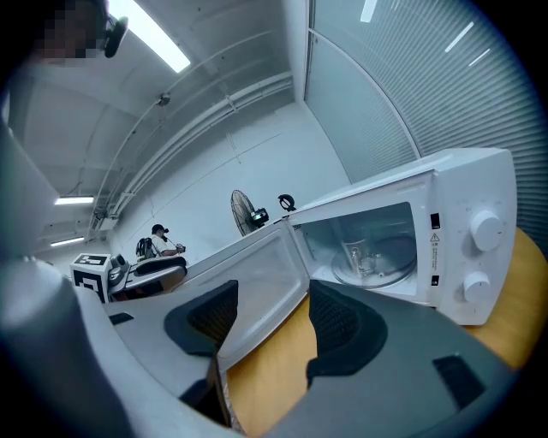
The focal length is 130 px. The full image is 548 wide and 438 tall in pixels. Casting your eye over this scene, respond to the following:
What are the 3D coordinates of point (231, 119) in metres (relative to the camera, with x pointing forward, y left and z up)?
(1.969, 0.724, 1.769)

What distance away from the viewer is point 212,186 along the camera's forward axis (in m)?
2.107

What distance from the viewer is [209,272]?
0.772ft

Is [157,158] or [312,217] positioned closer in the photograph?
[312,217]

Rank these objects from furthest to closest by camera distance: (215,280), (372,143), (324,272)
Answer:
1. (372,143)
2. (324,272)
3. (215,280)

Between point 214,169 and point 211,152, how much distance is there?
349mm

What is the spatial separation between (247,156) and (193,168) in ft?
3.601

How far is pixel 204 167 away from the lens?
6.918 feet

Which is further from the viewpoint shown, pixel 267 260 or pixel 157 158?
pixel 157 158

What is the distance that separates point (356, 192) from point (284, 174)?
1.784 m

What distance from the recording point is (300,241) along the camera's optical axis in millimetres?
376

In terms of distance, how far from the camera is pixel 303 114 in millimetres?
1705

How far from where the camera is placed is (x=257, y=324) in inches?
10.29

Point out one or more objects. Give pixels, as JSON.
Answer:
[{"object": "glass turntable", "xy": [409, 256]}]

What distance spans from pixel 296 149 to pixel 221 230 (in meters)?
1.802

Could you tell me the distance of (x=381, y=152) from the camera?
0.785 meters

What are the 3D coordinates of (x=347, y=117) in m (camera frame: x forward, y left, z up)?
(0.944, -0.719, 0.940)

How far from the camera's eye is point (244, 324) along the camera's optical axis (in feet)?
0.806
